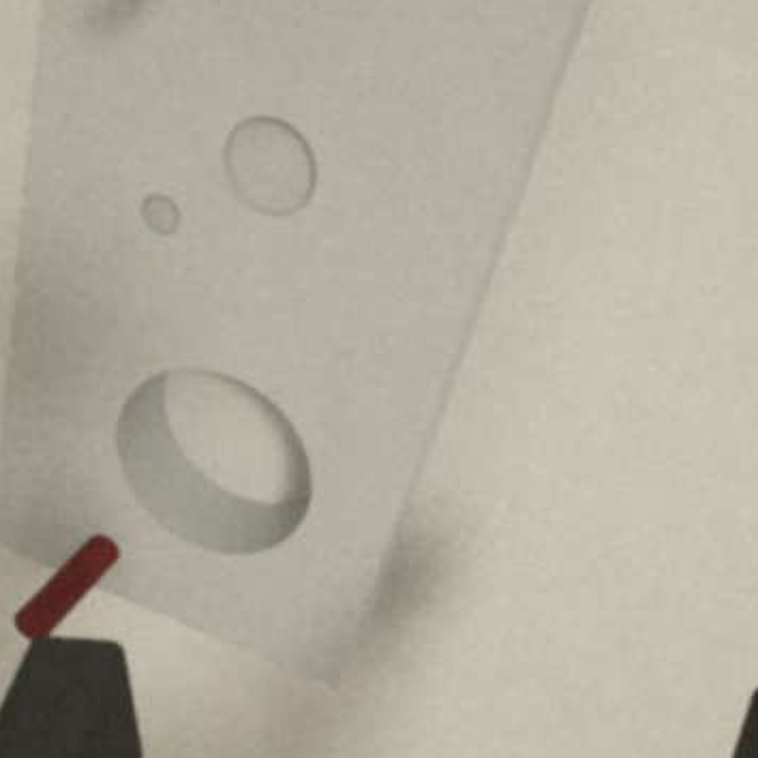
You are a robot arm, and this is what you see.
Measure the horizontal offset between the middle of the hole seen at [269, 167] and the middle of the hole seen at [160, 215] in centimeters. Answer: Around 2.6 cm
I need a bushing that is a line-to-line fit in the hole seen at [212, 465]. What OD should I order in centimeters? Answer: Around 4.6 cm
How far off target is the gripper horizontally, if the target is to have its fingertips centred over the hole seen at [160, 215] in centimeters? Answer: Around 8.4 cm
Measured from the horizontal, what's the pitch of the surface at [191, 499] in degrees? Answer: Around 90°
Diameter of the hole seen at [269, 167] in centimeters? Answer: Around 1.8 cm
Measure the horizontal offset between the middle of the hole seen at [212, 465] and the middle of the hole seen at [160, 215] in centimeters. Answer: Around 5.5 cm
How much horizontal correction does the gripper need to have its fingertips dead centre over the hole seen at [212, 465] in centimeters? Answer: Around 8.1 cm
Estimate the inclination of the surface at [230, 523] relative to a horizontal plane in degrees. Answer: Around 90°
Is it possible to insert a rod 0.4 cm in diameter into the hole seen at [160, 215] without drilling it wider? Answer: Yes
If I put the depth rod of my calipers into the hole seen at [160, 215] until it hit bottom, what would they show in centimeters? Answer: Around 0.3 cm
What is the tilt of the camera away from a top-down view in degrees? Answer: Around 30°
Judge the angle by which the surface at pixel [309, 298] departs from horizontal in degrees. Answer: Around 0°
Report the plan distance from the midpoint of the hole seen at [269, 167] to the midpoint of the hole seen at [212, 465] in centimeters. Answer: Around 6.8 cm
